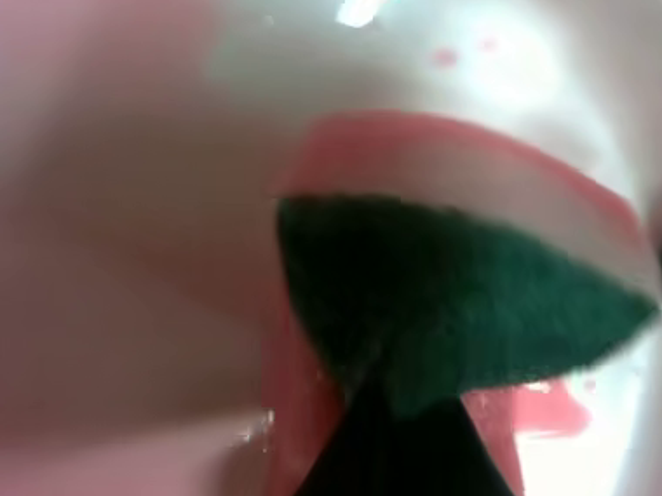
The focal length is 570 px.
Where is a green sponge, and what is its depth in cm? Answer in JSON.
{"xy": [445, 307], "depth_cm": 9.8}
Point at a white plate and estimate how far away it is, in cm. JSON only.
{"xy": [533, 37], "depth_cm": 9.5}
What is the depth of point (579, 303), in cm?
10.7
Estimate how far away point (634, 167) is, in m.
0.104
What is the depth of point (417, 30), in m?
0.090
